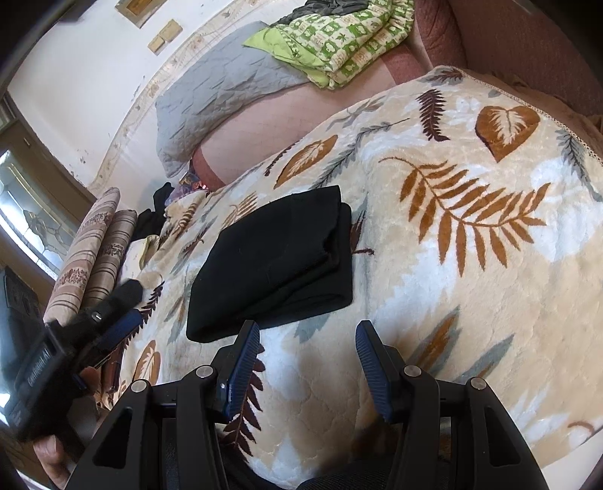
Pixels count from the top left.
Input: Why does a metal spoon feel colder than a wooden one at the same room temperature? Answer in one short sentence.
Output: Metal conducts heat away from your hand faster than wood does.
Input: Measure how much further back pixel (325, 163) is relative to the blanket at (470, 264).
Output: Approximately 23.4 cm
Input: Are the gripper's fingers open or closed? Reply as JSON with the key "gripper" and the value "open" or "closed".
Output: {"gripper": "open"}
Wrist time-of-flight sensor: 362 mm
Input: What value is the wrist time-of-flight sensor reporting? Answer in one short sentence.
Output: The wrist time-of-flight sensor is reporting 362 mm.
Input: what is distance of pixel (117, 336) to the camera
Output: Approximately 16.5 cm
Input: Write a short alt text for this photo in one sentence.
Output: A two-fingered gripper faces a folded black cloth lying on a leaf-patterned bedspread.
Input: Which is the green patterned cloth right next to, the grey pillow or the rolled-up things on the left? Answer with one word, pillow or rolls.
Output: Pillow
